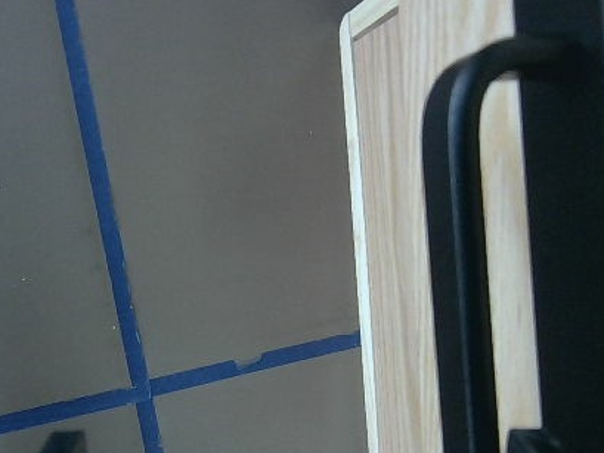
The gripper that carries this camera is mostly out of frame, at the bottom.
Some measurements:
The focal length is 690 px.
fingertip move to the handle seen at column 542, row 225 (L/R, U/D, F/B)	6.3 centimetres right, 4.9 centimetres up and 2.7 centimetres forward
